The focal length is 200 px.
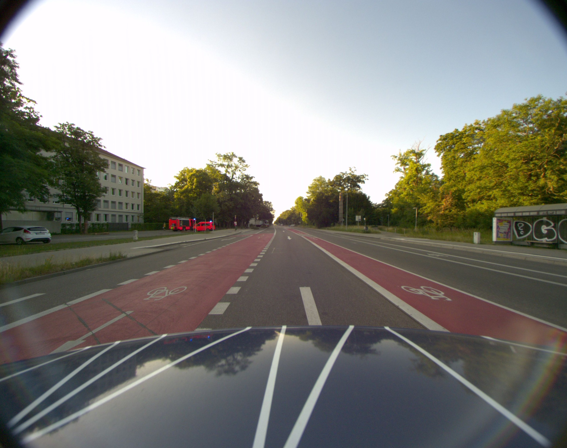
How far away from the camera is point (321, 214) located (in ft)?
211

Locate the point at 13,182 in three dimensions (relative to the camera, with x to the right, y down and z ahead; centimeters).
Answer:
(-1785, -289, 1312)

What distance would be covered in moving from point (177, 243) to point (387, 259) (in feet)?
53.9

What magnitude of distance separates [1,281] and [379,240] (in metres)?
25.1

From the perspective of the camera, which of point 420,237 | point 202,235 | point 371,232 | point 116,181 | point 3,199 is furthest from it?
point 116,181

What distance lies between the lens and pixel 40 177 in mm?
15106

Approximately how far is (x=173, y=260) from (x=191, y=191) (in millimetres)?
53468

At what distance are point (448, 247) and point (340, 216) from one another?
50714 mm

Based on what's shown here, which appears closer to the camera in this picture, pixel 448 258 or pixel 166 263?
pixel 166 263

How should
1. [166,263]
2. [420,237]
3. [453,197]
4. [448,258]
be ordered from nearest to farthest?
[166,263]
[448,258]
[420,237]
[453,197]

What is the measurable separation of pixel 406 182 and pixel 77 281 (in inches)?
2394

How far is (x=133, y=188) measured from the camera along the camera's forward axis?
176 feet

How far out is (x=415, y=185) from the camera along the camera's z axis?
4581 centimetres

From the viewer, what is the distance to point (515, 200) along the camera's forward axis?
23.1 metres

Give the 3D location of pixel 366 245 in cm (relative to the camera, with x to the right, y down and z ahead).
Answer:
(665, 154, 1617)

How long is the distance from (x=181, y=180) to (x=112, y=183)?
19513 mm

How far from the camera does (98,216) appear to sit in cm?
4768

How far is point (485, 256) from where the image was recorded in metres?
11.3

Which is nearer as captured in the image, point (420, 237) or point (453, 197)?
point (420, 237)

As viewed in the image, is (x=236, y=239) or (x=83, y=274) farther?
(x=236, y=239)

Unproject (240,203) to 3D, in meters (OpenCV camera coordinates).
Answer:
(-11.77, -6.24, 53.59)

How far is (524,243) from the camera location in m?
14.9

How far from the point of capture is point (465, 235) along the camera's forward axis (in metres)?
19.9
